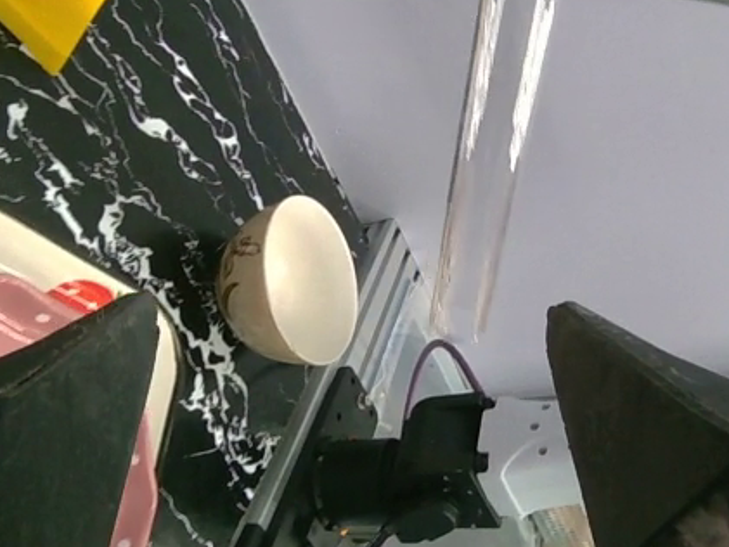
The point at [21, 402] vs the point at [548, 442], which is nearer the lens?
point at [21, 402]
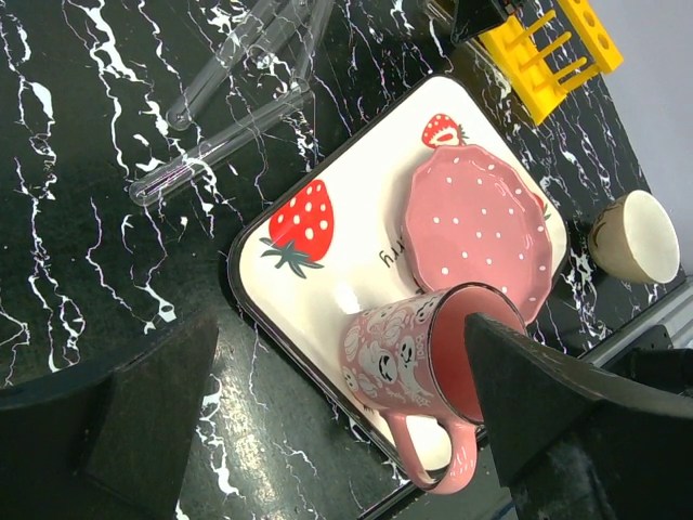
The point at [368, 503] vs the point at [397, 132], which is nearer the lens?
point at [368, 503]
